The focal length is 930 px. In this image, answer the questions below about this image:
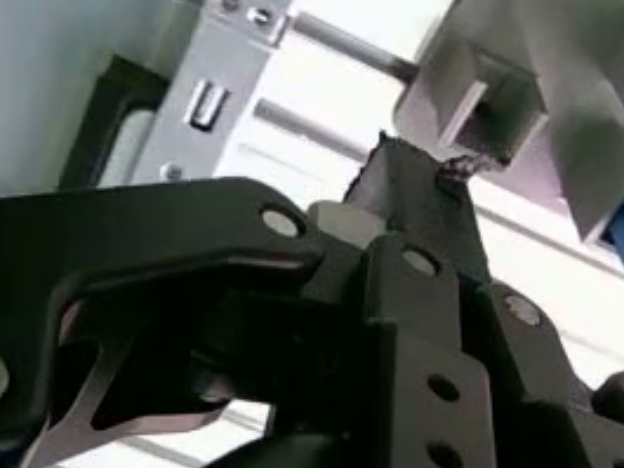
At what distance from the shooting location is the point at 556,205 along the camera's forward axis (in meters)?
0.39

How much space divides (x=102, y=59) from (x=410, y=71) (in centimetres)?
18.5

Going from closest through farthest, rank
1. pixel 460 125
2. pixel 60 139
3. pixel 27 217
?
pixel 27 217, pixel 60 139, pixel 460 125

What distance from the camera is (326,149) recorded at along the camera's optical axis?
0.39m

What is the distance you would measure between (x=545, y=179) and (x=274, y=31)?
0.732 feet

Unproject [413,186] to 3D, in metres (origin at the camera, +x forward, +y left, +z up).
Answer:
(0.147, -0.016, 0.007)

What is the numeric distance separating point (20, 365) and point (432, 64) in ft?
0.99

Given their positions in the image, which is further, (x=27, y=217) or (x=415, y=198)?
(x=415, y=198)

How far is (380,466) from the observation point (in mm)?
78

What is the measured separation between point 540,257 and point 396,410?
33.4 centimetres

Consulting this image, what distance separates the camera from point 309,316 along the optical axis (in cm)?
11.0

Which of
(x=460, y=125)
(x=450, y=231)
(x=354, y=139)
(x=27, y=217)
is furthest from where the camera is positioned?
(x=354, y=139)

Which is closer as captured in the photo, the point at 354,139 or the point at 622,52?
the point at 622,52

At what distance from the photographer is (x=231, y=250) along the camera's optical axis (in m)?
0.10

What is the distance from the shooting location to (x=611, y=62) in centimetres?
35.2

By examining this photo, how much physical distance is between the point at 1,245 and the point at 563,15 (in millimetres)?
296

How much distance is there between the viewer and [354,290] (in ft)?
0.38

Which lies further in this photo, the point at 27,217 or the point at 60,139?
the point at 60,139

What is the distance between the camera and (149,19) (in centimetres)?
19.9

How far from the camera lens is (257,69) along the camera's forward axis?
0.617 feet

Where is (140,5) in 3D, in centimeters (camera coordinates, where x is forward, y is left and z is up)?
(19.8, 3.6, 4.8)

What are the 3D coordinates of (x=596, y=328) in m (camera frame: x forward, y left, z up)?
(0.424, -0.131, -0.043)
